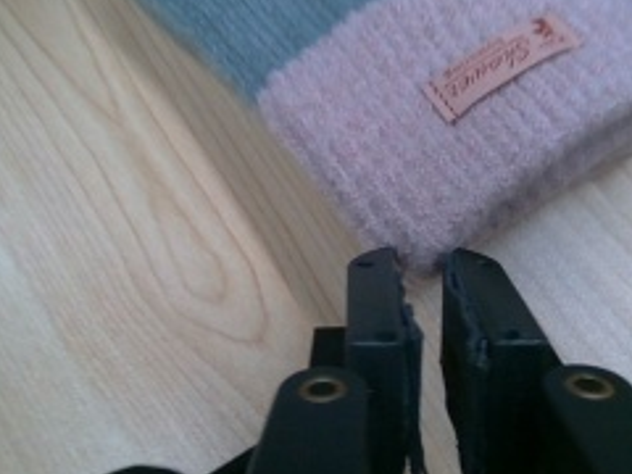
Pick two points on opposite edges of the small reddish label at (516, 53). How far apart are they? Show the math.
True size: about 3.1 cm
Edge pixels: (434, 104), (565, 24)
Size in the image = sqrt((565 - 434)^2 + (104 - 24)^2) = 153 px
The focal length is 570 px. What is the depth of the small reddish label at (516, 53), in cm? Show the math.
Depth = focal length * true size / size in the image = 570 * 3.1 / 153 = 11.5 cm
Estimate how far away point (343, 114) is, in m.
0.11
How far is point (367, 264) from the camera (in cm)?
9.7
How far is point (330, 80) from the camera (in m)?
0.11
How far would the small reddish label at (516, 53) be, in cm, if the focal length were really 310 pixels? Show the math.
Depth = focal length * true size / size in the image = 310 * 3.1 / 153 = 6.3 cm
